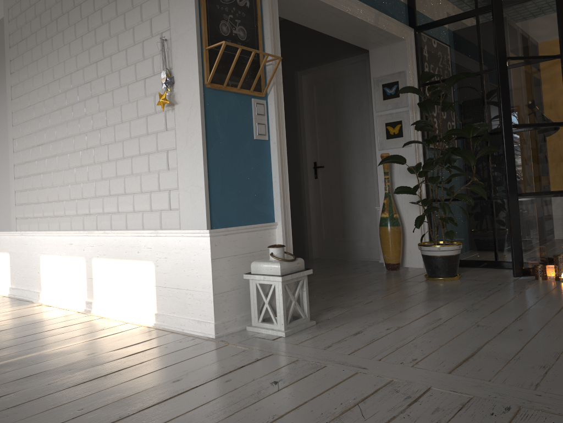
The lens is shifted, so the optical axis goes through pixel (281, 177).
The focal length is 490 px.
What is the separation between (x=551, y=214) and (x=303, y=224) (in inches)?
110

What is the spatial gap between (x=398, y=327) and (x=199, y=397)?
4.07 feet

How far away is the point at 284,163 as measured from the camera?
127 inches

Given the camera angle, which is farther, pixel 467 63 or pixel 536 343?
pixel 467 63

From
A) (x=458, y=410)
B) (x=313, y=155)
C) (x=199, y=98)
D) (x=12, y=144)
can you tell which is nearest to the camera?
(x=458, y=410)

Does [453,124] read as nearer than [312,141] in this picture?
Yes

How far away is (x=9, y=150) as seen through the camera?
448cm

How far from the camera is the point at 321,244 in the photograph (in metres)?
5.91

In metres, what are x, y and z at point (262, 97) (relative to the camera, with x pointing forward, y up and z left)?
(3.15, 0.52, 0.12)

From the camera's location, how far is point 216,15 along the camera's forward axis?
288 centimetres

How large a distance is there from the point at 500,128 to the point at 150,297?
330 centimetres

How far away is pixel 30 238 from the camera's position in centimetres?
425

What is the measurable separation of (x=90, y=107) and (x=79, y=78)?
11.1 inches

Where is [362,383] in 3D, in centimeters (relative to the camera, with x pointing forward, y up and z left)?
(191, -80, -32)

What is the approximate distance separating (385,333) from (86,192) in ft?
7.63

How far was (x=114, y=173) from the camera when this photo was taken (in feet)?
10.9

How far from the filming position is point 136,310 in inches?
125

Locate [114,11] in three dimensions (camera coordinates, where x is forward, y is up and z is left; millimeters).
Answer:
(3304, 1128, 1137)

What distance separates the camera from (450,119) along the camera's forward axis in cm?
466

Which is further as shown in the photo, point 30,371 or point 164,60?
point 164,60

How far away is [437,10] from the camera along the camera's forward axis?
4.73 metres

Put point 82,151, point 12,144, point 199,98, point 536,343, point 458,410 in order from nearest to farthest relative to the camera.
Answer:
point 458,410, point 536,343, point 199,98, point 82,151, point 12,144

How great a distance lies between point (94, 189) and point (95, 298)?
2.60 feet
